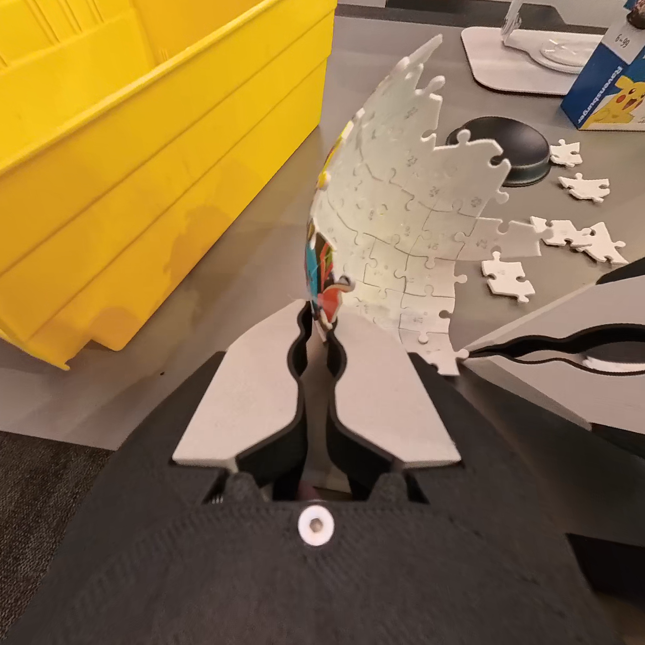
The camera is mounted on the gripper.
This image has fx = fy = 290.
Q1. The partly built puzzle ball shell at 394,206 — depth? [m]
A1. about 0.149 m

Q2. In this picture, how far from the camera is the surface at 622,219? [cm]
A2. about 22.4 cm

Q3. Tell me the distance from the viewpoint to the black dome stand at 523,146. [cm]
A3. about 24.5 cm

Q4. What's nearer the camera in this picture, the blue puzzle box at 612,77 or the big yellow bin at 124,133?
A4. the big yellow bin

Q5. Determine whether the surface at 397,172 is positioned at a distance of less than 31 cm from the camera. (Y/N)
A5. Y

